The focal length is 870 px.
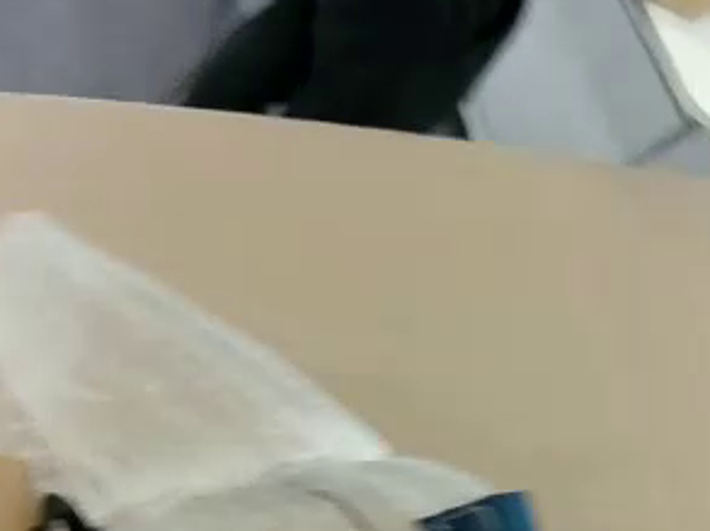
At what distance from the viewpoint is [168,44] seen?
70.15 inches

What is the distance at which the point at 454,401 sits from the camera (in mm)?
541

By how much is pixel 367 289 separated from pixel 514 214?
17.0cm

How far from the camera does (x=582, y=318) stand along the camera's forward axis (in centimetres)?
64.9

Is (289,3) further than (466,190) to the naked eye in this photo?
Yes

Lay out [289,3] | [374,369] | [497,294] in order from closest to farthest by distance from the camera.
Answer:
[374,369]
[497,294]
[289,3]

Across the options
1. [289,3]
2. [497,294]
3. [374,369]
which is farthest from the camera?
[289,3]

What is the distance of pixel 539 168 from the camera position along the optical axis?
698mm

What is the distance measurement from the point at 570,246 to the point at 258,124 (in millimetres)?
274

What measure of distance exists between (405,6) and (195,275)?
1.975 ft

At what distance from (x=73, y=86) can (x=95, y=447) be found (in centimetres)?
136.7

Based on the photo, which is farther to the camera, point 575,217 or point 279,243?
point 575,217

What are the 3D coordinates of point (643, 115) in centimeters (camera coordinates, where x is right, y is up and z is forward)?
(59.7, 32.3, 174.5)

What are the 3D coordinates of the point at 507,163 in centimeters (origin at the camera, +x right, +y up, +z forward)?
(11.9, 8.1, 67.6)

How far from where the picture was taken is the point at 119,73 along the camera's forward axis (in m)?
1.682

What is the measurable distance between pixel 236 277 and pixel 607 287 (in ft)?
1.085

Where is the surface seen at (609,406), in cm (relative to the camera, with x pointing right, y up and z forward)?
(18.9, -10.1, 62.4)

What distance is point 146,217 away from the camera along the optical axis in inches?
18.78

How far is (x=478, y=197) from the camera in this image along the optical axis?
639 mm

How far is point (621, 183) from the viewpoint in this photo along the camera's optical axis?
0.764m

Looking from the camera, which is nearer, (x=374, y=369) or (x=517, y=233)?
(x=374, y=369)

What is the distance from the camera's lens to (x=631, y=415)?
0.635 meters

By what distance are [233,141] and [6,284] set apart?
0.189m
